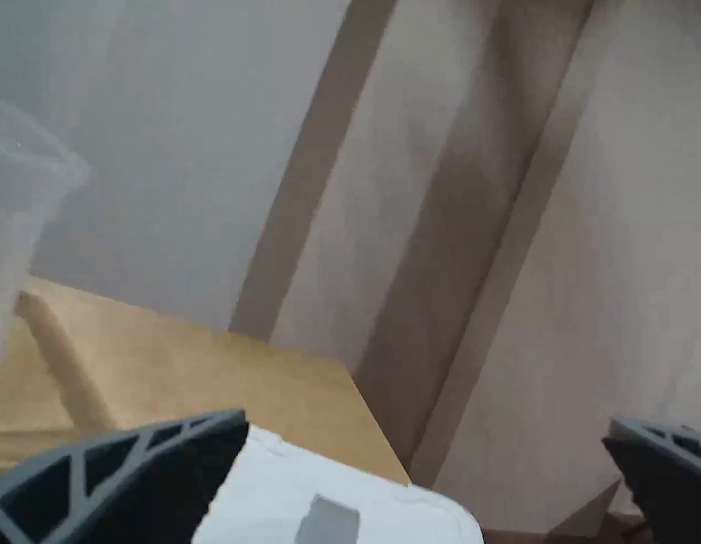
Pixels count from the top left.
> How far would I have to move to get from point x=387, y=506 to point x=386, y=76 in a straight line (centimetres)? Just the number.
145.0
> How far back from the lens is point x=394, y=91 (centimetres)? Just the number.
161.8
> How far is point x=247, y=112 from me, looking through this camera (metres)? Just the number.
1.350
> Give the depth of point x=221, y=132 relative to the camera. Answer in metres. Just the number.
1.346
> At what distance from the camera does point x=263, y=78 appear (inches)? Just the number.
52.7
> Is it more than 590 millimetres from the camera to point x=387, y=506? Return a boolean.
False
